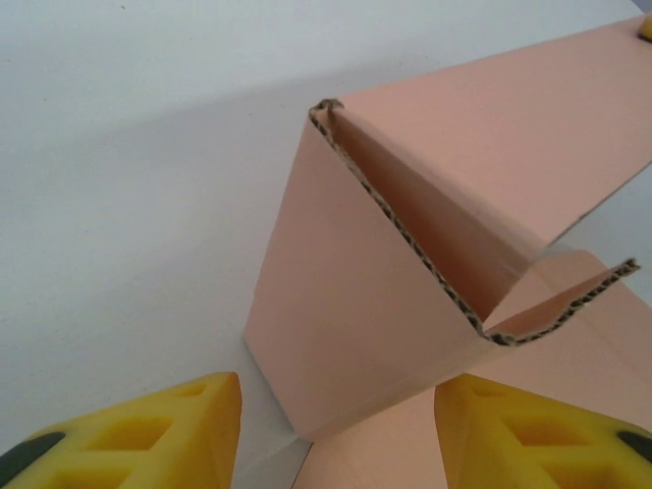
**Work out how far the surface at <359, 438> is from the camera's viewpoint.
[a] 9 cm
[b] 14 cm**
[b]

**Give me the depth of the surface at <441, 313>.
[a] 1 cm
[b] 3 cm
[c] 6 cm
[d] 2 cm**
[c]

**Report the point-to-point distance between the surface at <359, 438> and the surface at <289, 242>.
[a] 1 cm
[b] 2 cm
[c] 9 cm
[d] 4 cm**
[c]

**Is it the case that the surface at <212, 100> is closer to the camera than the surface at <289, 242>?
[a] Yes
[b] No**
[b]

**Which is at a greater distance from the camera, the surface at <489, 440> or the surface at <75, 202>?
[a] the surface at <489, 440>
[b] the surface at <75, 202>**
[b]

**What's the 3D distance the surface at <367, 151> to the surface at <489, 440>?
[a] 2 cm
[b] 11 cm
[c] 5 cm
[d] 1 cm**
[c]

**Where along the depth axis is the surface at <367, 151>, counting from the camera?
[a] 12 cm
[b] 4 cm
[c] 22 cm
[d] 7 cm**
[d]

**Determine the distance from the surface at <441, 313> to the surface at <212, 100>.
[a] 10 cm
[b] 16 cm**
[b]

